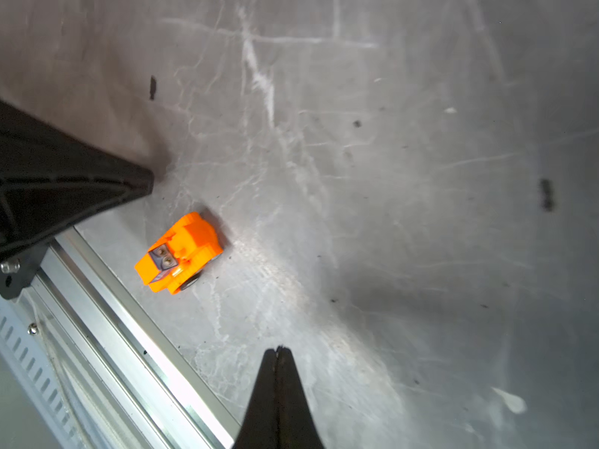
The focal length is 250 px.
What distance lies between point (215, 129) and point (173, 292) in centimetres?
9.6

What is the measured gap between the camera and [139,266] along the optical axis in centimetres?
12.6

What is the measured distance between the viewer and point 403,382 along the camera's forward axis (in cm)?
13.6

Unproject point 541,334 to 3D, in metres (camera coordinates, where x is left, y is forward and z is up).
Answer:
(-0.105, 0.122, -0.045)

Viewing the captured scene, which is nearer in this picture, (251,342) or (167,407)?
(251,342)

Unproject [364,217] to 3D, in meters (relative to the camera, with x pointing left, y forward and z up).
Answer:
(-0.033, 0.134, 0.004)

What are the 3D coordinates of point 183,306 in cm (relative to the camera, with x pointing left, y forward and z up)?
(7.7, 16.2, -5.1)

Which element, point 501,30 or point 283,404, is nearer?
point 283,404

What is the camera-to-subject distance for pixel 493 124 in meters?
0.120

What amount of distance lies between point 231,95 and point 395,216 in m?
0.112

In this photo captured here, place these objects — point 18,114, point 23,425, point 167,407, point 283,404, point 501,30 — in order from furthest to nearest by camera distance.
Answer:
point 23,425, point 167,407, point 501,30, point 18,114, point 283,404

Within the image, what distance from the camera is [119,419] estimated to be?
18.2cm

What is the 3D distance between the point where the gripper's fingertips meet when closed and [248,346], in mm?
67

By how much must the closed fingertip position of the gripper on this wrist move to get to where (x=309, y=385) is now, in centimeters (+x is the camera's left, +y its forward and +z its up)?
(-1.5, 5.2, -3.8)

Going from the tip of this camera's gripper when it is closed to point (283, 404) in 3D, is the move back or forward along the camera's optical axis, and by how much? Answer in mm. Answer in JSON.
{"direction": "back", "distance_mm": 27}

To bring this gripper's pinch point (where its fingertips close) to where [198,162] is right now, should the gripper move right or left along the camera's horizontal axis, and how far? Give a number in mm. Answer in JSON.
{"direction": "left", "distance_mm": 54}

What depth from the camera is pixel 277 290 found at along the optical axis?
0.483ft

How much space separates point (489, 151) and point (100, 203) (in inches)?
7.67

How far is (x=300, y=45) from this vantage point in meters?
0.134

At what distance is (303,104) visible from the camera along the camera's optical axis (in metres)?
0.136

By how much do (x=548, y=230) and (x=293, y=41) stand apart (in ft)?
0.480

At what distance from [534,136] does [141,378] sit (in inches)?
10.42

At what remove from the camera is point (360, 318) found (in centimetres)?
13.8

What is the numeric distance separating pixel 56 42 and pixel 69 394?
0.848 ft

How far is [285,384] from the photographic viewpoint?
2.95 inches

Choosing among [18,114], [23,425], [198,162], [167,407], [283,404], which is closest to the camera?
[283,404]

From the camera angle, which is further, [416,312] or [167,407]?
[167,407]
